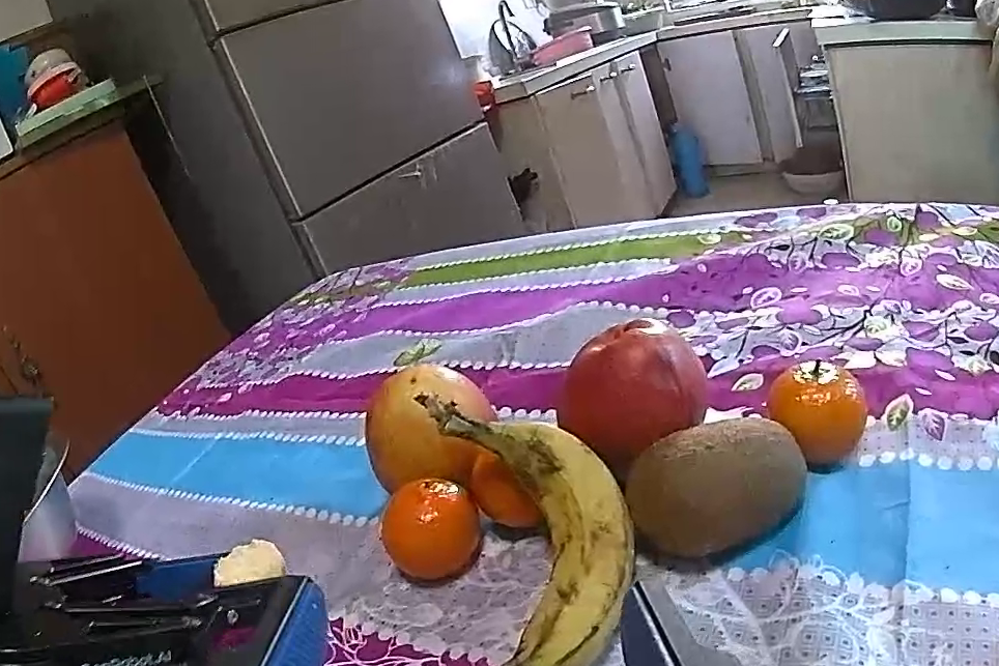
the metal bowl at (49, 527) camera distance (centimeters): 33.5
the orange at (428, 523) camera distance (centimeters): 27.0
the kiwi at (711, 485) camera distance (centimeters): 22.4
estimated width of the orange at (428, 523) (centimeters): 4.3
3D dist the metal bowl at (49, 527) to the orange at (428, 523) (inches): 10.3
